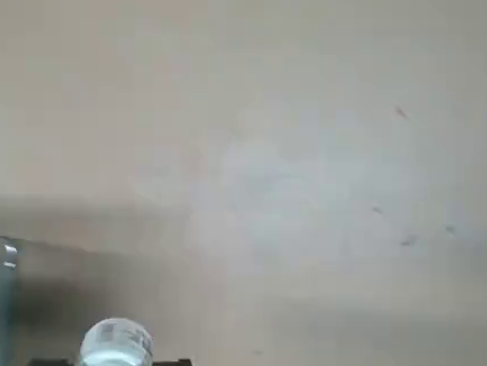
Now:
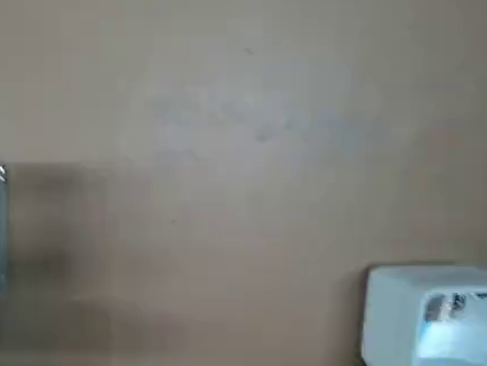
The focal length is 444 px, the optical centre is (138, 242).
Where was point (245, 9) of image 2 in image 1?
[398, 54]
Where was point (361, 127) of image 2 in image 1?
out of view
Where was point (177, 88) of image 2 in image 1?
[286, 157]
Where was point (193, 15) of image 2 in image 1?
[321, 55]
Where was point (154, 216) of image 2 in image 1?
[230, 342]
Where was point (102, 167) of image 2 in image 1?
[160, 261]
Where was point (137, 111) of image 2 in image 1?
[223, 185]
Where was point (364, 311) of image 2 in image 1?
out of view
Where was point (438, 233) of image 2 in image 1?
out of view
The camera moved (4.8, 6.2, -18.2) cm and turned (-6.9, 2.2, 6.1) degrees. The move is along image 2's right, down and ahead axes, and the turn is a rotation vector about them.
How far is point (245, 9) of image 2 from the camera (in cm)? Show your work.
Same point in image 1: (398, 54)
Lens distortion: small
Without the rotation = (398, 54) rotated by (6.9, -2.2, -6.1) degrees = (366, -35)
Shift in x = 366 - 245 = 121 px
Pixels from centre = 366 - 138 = 228 px
Depth = (focal length × move right - pixels from centre × move ahead) / shift = (444 × 4.8 - 228 × (-18.2)) / 121 = (2131.2 - (-4149.6)) / 121 = 6280.8 / 121 = 51.9 cm
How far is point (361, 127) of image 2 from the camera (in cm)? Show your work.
Same point in image 1: out of view, so can't triangulate
Depth ≈ 54.4 cm
